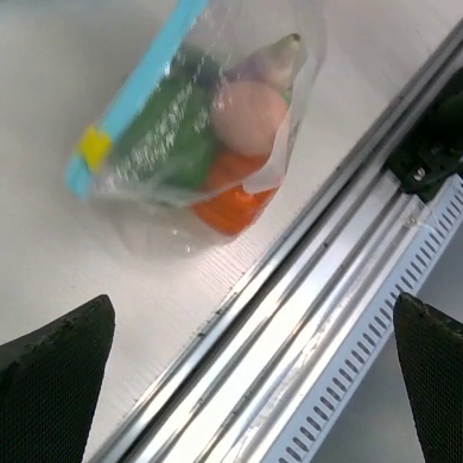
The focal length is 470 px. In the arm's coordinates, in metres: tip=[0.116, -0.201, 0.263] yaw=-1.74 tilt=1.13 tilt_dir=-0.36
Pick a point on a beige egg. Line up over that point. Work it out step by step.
Beige egg: pixel (248, 114)
Spot straight below the gripper: (139, 331)
Gap right in the picture: about 0.043 m
Gap up in the picture: about 0.131 m
Picture right, in the arm's axes = (cos(yaw), sin(yaw)) = (cos(-1.74), sin(-1.74)) = (-0.168, -0.986)
Picture up, in the arm's axes = (-sin(yaw), cos(yaw)) = (0.986, -0.168)
Move = gap right * picture right + gap up * picture up = 0.043 * (-0.168, -0.986) + 0.131 * (0.986, -0.168) = (0.122, -0.064) m
Goal = tip + move = (0.116, -0.201) + (0.122, -0.064) = (0.238, -0.265) m
Length of the move = sqrt(0.122^2 + (-0.064)^2) = 0.138 m
Lined up to begin with (within 0.02 m)? 0.138 >= 0.02, so no
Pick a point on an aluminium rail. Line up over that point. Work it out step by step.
Aluminium rail: pixel (325, 292)
Spot straight below the gripper: (139, 331)
Gap right in the picture: about 0.178 m
Gap up in the picture: about 0.039 m
Picture right, in the arm's axes = (cos(yaw), sin(yaw)) = (cos(-1.74), sin(-1.74)) = (-0.168, -0.986)
Picture up, in the arm's axes = (-sin(yaw), cos(yaw)) = (0.986, -0.168)
Move = gap right * picture right + gap up * picture up = 0.178 * (-0.168, -0.986) + 0.039 * (0.986, -0.168) = (0.009, -0.182) m
Goal = tip + move = (0.116, -0.201) + (0.009, -0.182) = (0.125, -0.383) m
Length of the move = sqrt(0.009^2 + (-0.182)^2) = 0.182 m
Lined up to begin with (within 0.02 m)? 0.182 >= 0.02, so no
